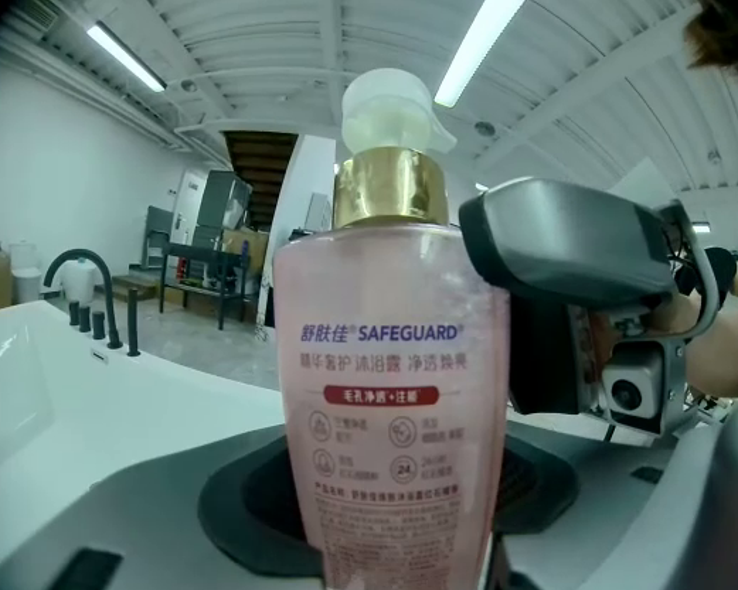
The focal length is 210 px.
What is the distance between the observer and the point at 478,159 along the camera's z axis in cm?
232.4

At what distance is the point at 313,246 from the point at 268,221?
189.91 inches

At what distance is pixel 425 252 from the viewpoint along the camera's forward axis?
0.216 ft

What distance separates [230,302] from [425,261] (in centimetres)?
314.9

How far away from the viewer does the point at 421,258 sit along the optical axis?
2.59 inches

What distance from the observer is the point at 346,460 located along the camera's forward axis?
6.3 centimetres

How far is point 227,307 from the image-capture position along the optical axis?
8.627 feet

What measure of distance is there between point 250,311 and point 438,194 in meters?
3.063

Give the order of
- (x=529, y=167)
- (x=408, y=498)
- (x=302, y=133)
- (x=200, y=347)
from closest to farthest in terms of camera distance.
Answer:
(x=408, y=498)
(x=200, y=347)
(x=529, y=167)
(x=302, y=133)

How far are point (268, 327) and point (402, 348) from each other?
7.870 ft

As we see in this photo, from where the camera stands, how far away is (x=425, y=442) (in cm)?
6.0

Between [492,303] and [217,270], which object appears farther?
[217,270]

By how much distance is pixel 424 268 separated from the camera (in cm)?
6.6

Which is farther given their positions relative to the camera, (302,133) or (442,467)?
(302,133)

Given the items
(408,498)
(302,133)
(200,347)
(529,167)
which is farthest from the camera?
(302,133)

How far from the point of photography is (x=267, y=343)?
2.159 metres

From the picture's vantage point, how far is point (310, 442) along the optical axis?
0.227 feet

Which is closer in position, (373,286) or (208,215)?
(373,286)

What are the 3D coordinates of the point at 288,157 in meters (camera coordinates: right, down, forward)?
(-1.329, -2.212, 3.117)

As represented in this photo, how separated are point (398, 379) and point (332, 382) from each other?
22 mm

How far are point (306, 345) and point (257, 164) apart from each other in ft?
13.852

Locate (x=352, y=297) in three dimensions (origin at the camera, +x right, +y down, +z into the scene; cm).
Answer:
(-0.5, 0.1, 6.8)

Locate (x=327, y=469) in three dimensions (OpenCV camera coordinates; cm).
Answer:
(-1.7, 6.4, 6.5)
